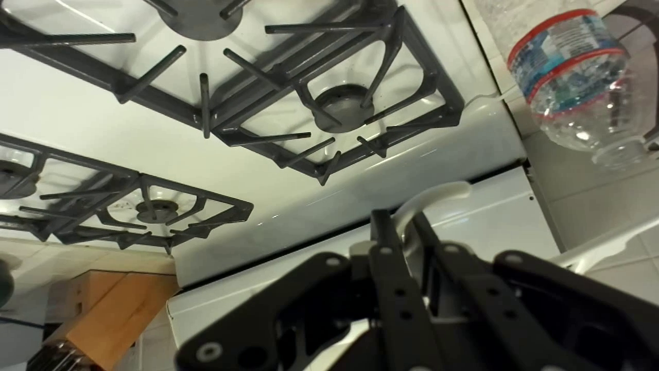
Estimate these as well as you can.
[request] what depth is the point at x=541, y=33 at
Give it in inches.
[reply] 9.9
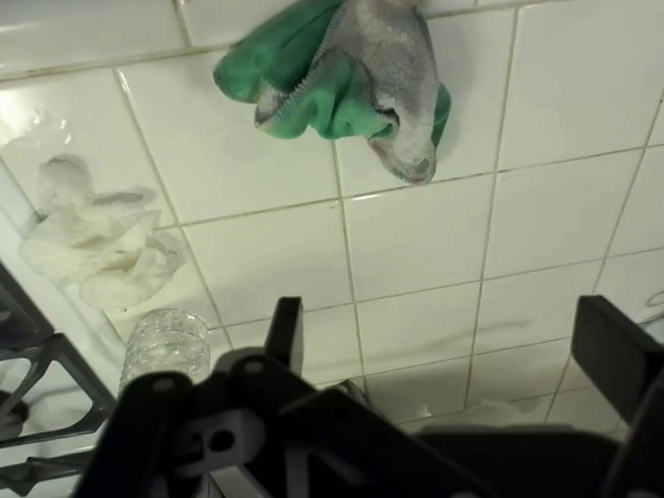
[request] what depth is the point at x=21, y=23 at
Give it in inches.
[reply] 10.1
